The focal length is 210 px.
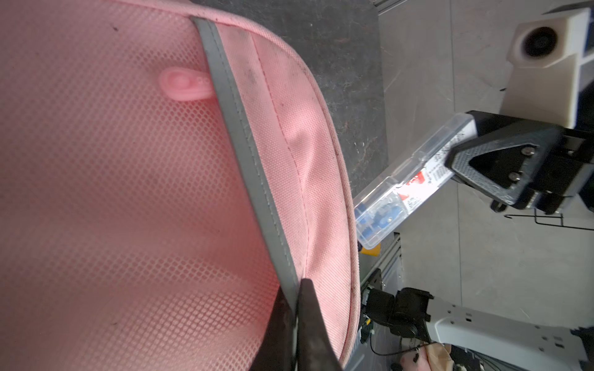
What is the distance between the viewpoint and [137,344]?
76 millimetres

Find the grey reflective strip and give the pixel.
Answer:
(244,134)

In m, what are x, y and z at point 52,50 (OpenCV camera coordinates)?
(-0.081, -0.039, 0.069)

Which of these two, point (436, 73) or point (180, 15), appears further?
point (436, 73)

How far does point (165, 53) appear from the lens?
0.263 ft

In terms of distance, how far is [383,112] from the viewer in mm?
666

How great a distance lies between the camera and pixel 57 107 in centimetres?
6.8

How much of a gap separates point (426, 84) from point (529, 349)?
613 mm

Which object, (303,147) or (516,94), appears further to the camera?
(516,94)

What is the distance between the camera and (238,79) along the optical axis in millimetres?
88

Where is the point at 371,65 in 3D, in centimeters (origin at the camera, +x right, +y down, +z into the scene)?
(21.7, -30.3, 60.4)

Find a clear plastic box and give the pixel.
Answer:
[395,198]

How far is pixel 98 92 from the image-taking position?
0.07 metres

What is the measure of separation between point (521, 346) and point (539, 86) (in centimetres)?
38.0

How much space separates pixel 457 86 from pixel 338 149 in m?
0.69

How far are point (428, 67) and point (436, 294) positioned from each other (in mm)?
703

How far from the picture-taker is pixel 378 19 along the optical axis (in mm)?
650

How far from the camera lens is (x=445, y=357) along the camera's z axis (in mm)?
648

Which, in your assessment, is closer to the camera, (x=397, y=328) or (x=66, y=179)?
(x=66, y=179)
